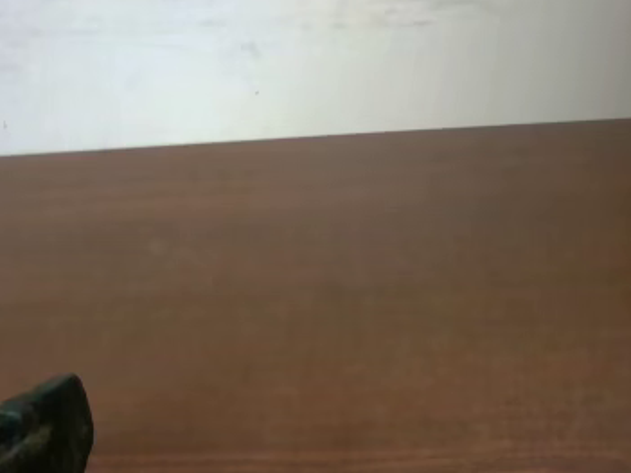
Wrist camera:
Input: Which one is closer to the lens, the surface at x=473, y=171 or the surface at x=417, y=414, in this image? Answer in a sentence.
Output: Comparing the surface at x=473, y=171 and the surface at x=417, y=414, the smaller distance from the camera belongs to the surface at x=417, y=414.
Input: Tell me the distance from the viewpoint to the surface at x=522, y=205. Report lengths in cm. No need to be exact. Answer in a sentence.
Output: From where the picture was taken, the surface at x=522, y=205 is about 47 centimeters away.
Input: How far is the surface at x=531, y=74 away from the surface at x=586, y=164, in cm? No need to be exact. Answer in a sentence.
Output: The direct distance between the surface at x=531, y=74 and the surface at x=586, y=164 works out to 12 centimeters.
